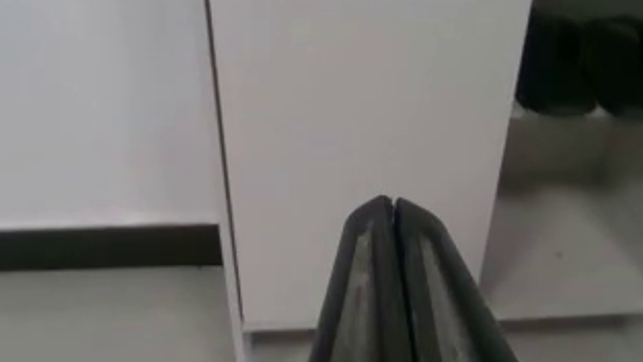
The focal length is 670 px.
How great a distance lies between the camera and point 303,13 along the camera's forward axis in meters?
0.445

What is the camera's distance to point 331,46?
1.508ft

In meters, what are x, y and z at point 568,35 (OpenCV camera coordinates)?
(0.224, -0.130, 0.615)

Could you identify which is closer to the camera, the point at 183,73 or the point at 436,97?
the point at 436,97

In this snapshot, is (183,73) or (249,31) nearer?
(249,31)

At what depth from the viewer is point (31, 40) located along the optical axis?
2.189ft

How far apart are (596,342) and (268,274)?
381mm

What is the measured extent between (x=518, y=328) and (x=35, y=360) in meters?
0.514

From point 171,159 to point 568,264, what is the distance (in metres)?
0.438

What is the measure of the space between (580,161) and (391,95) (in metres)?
0.381

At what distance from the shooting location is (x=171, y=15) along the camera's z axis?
2.178ft

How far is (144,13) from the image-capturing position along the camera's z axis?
2.169ft

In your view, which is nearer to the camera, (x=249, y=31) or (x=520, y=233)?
(x=249, y=31)

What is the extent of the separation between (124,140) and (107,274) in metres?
0.178

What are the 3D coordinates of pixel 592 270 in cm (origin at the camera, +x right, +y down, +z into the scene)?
(27.3, 9.0, 65.7)

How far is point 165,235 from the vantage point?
2.617 feet

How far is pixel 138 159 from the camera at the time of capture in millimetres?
747

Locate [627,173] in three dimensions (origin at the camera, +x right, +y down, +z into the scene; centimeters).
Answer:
(32.7, -0.7, 70.4)

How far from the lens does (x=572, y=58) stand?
597mm

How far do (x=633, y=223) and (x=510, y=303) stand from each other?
0.174m

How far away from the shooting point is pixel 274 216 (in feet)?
1.741
